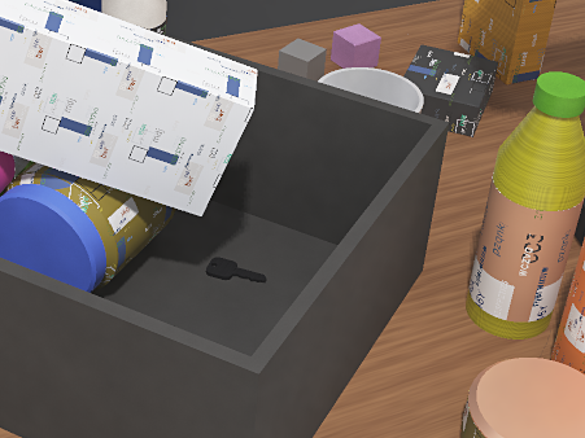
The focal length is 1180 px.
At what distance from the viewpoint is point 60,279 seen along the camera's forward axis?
73.0 centimetres

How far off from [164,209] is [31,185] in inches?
3.62

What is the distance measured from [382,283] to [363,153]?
100 mm

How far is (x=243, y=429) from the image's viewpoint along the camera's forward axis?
575 millimetres

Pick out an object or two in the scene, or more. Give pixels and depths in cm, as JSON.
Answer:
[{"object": "block", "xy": [356, 47], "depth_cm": 100.7}, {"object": "key", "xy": [231, 270], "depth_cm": 78.9}, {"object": "bottle", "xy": [532, 213], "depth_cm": 70.3}, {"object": "can", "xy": [538, 428], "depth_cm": 65.2}]

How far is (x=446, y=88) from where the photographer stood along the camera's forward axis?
957mm

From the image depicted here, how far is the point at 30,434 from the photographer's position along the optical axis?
2.164ft

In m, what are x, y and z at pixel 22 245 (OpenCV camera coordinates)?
(-0.166, 0.016, 0.730)

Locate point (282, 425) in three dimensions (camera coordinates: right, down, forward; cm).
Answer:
(-0.5, 10.8, 61.4)

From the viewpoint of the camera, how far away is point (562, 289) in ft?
2.65

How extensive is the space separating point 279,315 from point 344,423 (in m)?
0.10

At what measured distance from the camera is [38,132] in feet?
2.24

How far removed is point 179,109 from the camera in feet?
2.20

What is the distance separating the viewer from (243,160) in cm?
82.2

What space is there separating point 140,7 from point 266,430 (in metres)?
0.42
